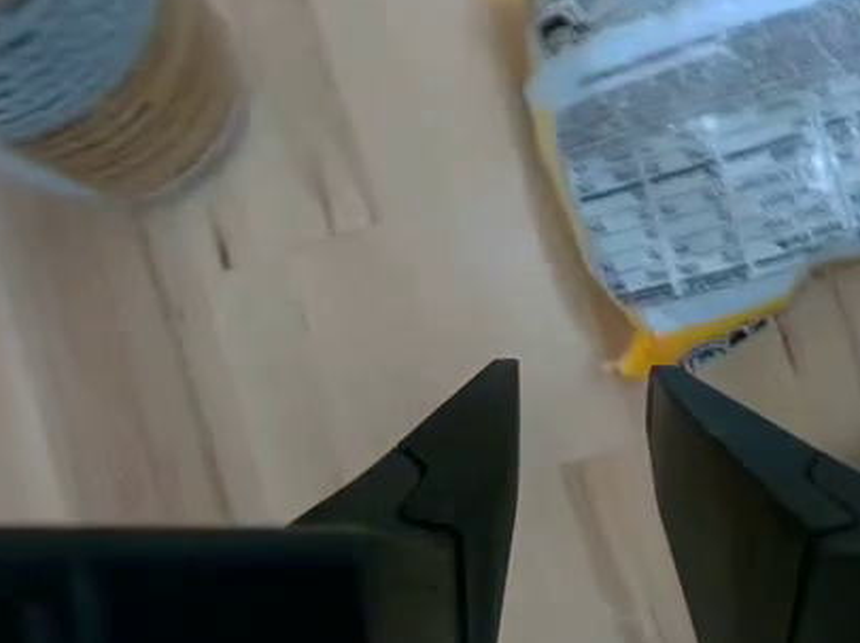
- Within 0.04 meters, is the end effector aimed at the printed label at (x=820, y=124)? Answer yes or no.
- no
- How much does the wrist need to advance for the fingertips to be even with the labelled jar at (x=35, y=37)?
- approximately 0.5 centimeters
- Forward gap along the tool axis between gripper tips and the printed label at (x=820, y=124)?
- approximately 4.2 centimeters
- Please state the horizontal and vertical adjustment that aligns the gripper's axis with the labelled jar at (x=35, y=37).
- left 7.9 centimeters; up 5.3 centimeters
